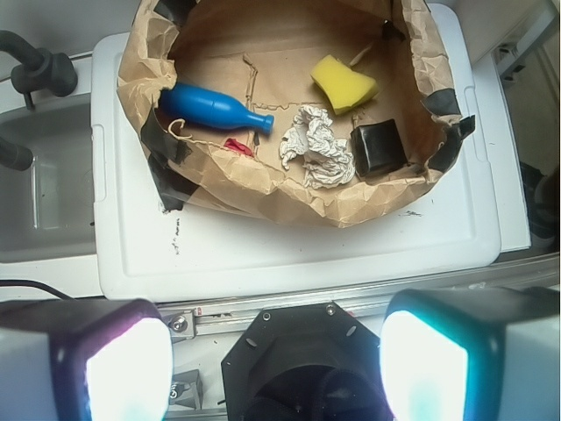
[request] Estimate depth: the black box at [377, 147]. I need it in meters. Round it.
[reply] 0.27 meters
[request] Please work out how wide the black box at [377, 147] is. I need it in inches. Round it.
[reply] 2 inches
